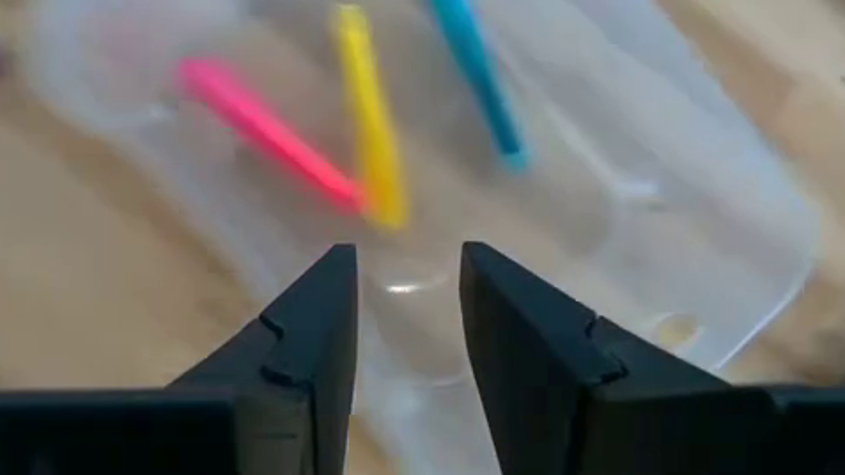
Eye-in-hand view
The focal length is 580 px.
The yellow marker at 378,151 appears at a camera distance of 22 centimeters.
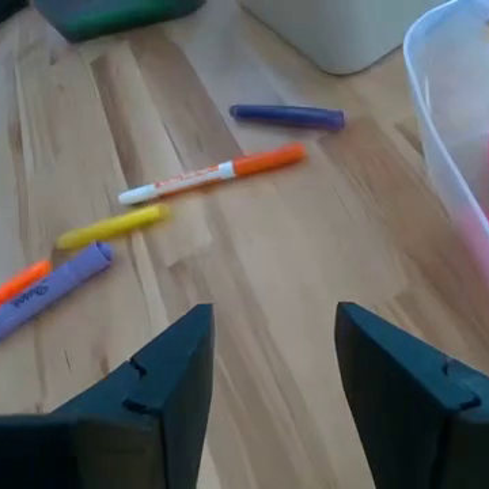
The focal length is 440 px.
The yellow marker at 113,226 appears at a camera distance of 31 centimeters.
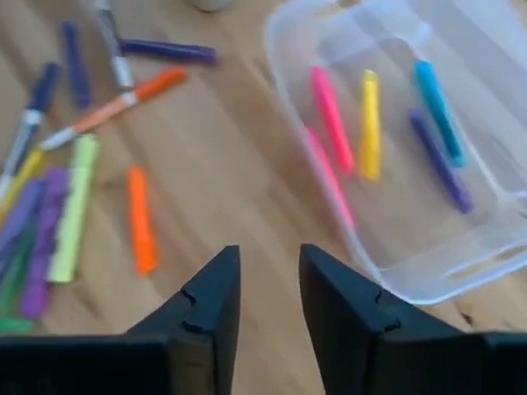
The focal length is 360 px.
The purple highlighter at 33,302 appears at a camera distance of 28 centimeters.
